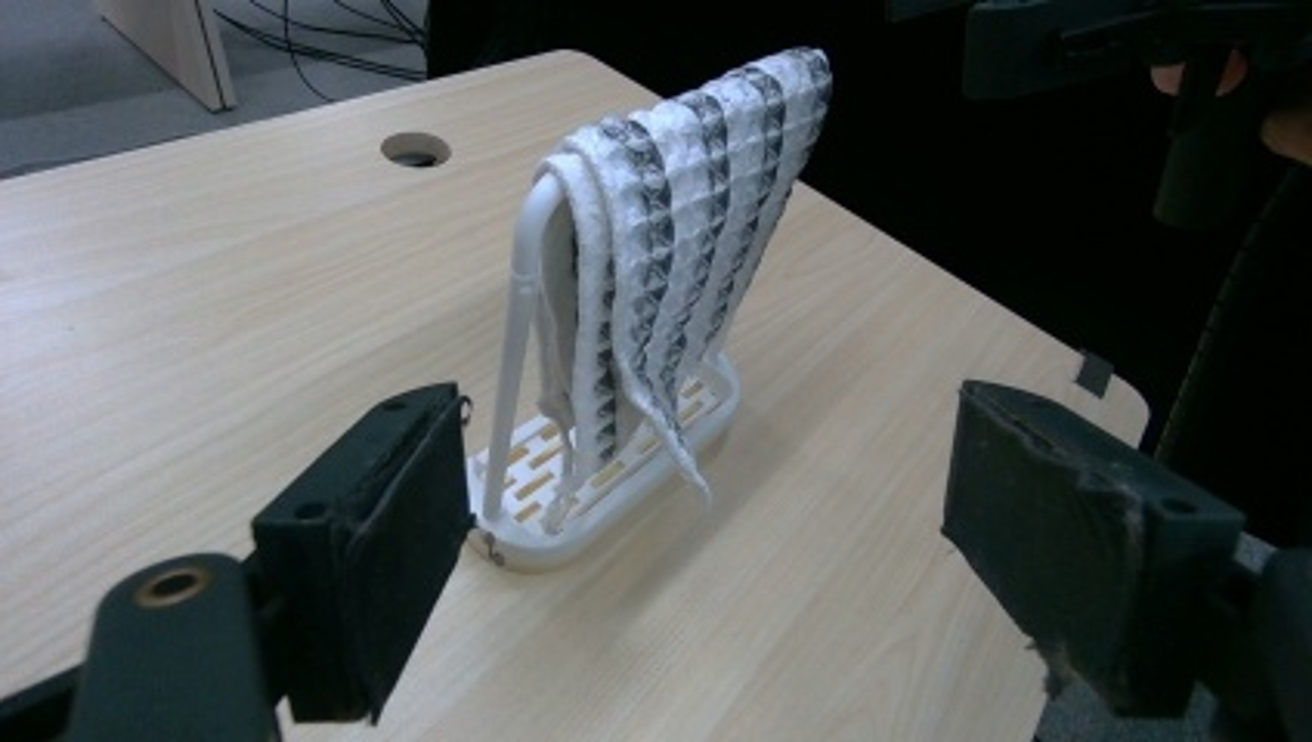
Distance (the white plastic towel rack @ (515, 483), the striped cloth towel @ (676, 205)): 17 cm
